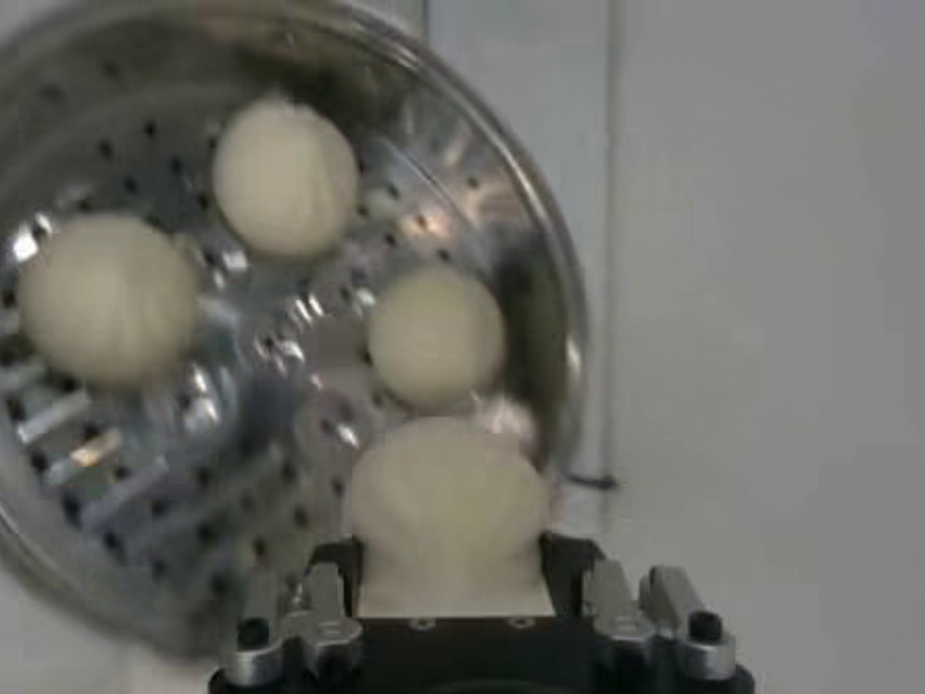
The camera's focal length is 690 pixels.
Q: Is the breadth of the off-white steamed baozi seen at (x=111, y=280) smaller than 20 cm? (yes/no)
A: yes
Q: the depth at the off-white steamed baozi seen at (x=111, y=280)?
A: Estimated at 28.5 cm.
